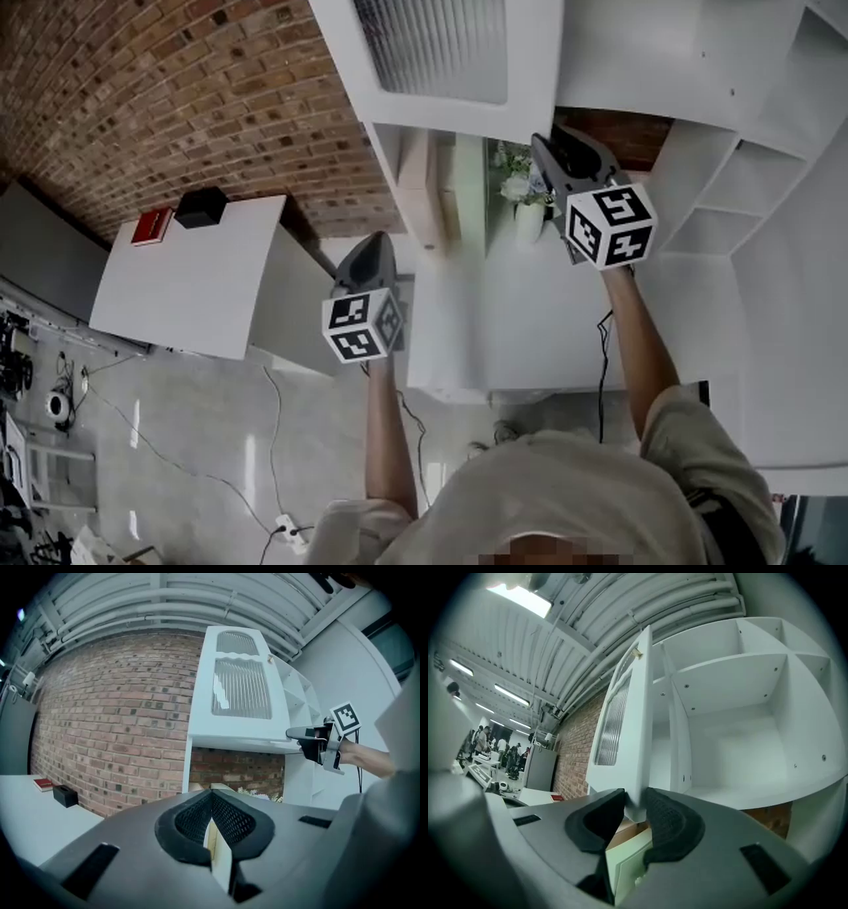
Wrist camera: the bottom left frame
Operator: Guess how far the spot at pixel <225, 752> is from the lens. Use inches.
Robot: About 24.2 inches
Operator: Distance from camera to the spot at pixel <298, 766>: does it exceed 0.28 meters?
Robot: Yes
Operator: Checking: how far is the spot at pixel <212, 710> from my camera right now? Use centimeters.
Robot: About 29.1 centimeters
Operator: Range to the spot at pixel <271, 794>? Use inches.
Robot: About 25.8 inches
